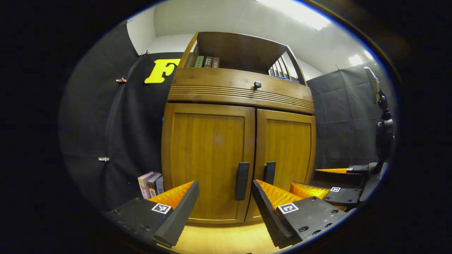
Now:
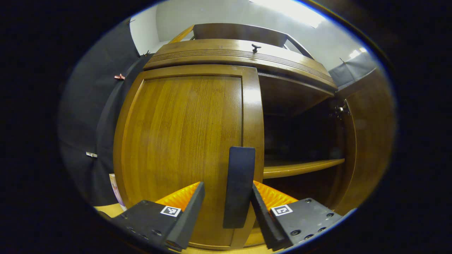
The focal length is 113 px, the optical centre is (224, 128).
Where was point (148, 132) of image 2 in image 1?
[190, 153]
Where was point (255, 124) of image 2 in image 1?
[250, 148]
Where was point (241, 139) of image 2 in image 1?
[242, 156]
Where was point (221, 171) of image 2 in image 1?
[232, 171]
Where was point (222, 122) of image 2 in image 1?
[233, 147]
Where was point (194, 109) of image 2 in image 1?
[218, 140]
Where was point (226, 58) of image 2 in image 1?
[235, 99]
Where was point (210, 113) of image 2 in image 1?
[227, 142]
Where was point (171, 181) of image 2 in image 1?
[206, 178]
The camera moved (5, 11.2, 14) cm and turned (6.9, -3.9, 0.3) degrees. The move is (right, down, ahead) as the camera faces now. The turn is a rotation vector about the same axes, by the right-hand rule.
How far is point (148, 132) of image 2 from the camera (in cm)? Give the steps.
Match in image 1: (190, 153)
Lens distortion: too large to triangulate
Depth by eye ≈ 16.1 cm
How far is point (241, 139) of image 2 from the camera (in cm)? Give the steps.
Match in image 1: (242, 156)
Lens distortion: too large to triangulate
Depth by eye ≈ 16.5 cm
